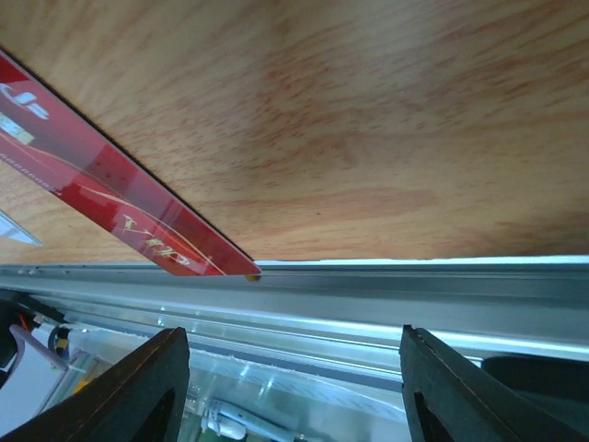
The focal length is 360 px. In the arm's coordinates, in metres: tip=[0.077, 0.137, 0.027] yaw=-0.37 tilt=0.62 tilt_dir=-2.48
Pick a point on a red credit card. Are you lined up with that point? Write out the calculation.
Red credit card: pixel (48, 142)
Spot straight below the gripper: (318, 279)
Error right in the image ~ -0.076 m
Error up in the image ~ 0.032 m
Image right, in the arm's axes = (cos(yaw), sin(yaw)) = (cos(-0.37), sin(-0.37)) = (0.932, -0.362)
Image up, in the arm's axes = (-sin(yaw), cos(yaw)) = (0.362, 0.932)
Move = error right * image right + error up * image up = -0.076 * (0.932, -0.362) + 0.032 * (0.362, 0.932) = (-0.059, 0.057) m
Target = tip + move = (0.077, 0.137) + (-0.059, 0.057) = (0.018, 0.194) m
Distance to move = sqrt((-0.059)**2 + 0.057**2) = 0.082 m
Lined up (within 0.02 m)? 0.082 >= 0.02, so no
